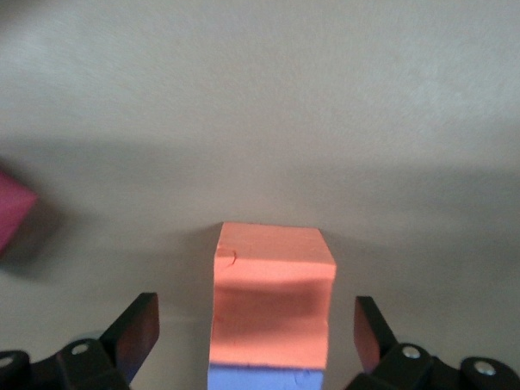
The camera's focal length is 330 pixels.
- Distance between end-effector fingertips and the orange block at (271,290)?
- ~1.3 centimetres.
